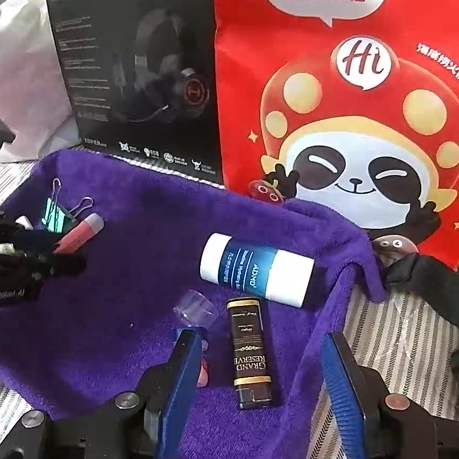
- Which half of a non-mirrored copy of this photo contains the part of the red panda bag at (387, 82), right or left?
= right
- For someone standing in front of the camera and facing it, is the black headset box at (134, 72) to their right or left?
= right
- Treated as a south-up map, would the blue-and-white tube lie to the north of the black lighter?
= no
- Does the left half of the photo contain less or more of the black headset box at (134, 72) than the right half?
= more
